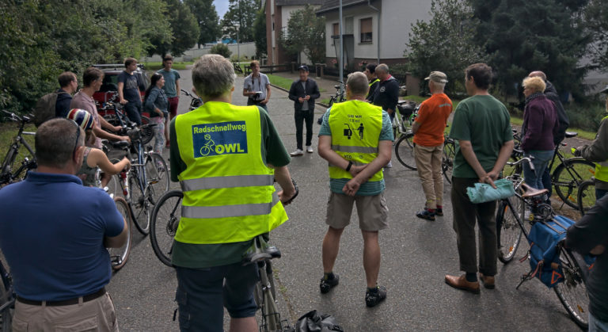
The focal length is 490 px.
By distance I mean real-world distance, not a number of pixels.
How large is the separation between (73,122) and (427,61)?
718 inches

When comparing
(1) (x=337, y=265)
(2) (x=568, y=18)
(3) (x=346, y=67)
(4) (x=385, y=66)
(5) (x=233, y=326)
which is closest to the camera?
(5) (x=233, y=326)

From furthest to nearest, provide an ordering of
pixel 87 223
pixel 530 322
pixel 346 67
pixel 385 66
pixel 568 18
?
pixel 346 67 → pixel 568 18 → pixel 385 66 → pixel 530 322 → pixel 87 223

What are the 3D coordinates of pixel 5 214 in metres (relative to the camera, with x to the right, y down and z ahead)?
(-1.41, 0.23, 2.29)

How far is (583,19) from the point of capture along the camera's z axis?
19328mm

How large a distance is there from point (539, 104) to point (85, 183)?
16.7ft

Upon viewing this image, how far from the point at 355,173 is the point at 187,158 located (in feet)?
6.11

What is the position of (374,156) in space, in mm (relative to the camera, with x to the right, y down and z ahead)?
(599, -81, 4152)

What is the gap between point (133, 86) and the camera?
1111 centimetres

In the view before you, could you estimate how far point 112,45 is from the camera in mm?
21969

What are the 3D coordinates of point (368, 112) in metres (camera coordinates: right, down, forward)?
(0.55, -0.46, 4.11)

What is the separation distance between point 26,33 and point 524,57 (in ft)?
56.7

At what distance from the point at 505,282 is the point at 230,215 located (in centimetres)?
323

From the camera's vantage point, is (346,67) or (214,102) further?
(346,67)

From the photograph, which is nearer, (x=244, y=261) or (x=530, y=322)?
(x=244, y=261)

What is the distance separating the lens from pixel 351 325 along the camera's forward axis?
3.87 m

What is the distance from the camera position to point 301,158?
10.2 m

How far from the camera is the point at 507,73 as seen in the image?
63.6 ft

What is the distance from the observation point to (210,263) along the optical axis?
8.46 ft

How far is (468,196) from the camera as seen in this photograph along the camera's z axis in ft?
14.3

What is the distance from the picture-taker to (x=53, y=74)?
15.7 metres

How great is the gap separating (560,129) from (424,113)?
1.88 m
